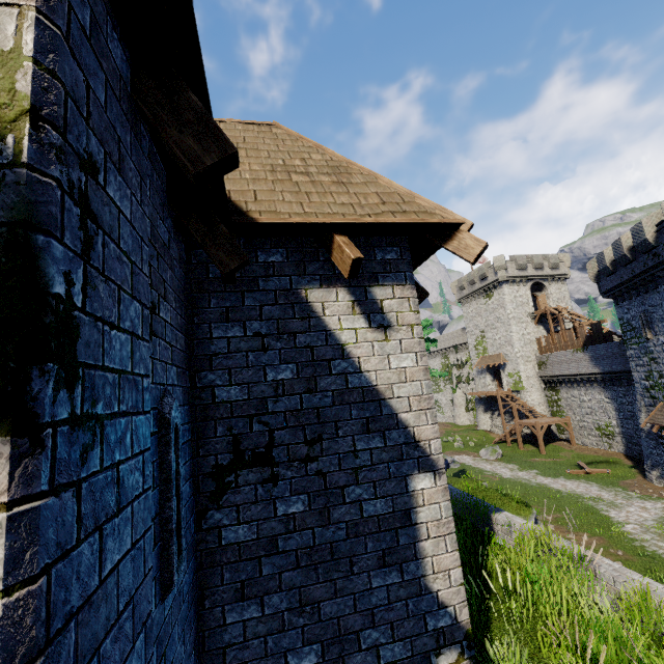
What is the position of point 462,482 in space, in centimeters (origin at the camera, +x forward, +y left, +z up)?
(1650, -647, -750)

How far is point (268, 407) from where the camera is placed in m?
3.90

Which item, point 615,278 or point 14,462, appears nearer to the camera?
point 14,462

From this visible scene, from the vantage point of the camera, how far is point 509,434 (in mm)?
40156

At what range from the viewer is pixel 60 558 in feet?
3.08

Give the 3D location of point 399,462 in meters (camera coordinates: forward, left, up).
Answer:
(4.08, -0.84, -1.60)

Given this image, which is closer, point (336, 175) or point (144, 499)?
point (144, 499)

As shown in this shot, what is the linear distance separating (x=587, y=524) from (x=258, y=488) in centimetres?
2333

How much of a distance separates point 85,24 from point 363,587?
4940 millimetres

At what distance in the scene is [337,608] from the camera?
3.64m

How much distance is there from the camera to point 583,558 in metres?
6.86

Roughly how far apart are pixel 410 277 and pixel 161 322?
125 inches

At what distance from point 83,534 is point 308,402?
299 centimetres

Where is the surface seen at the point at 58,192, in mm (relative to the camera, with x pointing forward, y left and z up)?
(1053, 867, 442)

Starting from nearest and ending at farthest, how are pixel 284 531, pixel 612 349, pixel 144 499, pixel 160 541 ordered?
pixel 144 499, pixel 160 541, pixel 284 531, pixel 612 349

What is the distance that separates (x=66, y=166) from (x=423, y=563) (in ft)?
15.6

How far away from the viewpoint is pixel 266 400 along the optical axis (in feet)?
12.8

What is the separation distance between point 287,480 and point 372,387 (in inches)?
58.4

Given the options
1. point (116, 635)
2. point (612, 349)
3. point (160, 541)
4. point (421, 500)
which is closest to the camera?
point (116, 635)

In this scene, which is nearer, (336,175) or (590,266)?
(336,175)

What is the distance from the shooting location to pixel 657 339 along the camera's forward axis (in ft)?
71.6

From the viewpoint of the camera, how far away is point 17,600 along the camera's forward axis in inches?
31.4

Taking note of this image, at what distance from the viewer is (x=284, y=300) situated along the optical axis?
4180 millimetres
